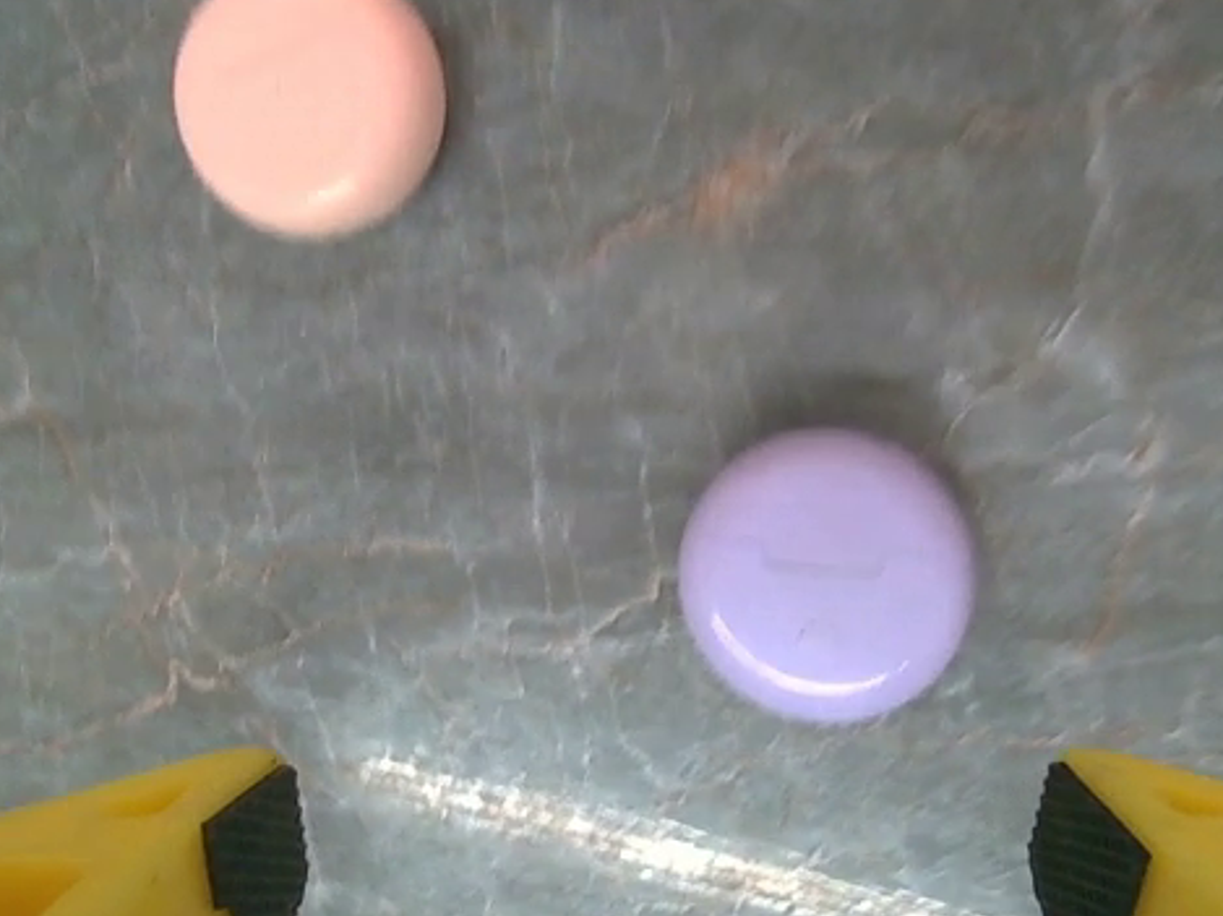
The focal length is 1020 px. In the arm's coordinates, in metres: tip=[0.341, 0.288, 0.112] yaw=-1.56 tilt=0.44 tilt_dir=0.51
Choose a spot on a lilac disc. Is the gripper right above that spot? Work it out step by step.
Lilac disc: at (827, 557)
Spot straight below the gripper: (766, 597)
Error right in the picture ≈ 0.010 m
Error up in the picture ≈ 0.007 m
Picture right, in the arm's axes = (cos(yaw), sin(yaw)) = (cos(-1.56), sin(-1.56)) = (0.011, -1.000)
Picture up, in the arm's axes = (-sin(yaw), cos(yaw)) = (1.000, 0.011)
Move = error right × picture right + error up × picture up = 0.010 × (0.011, -1.000) + 0.007 × (1.000, 0.011) = (0.007, -0.010) m
Target = tip + move = (0.341, 0.288) + (0.007, -0.010) = (0.348, 0.278) m
Distance to move = √(0.007² + (-0.010)²) = 0.012 m
Lined up (within 0.02 m)? 0.012 < 0.02, so yes
